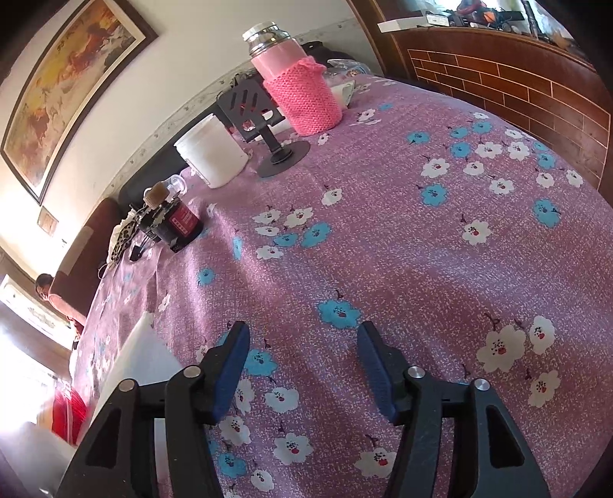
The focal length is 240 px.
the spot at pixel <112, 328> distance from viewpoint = 30.0 cm
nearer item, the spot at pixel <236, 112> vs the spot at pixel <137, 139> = the spot at pixel <236, 112>
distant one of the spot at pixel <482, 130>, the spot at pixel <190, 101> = the spot at pixel <190, 101>
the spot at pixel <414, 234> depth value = 14.2 cm
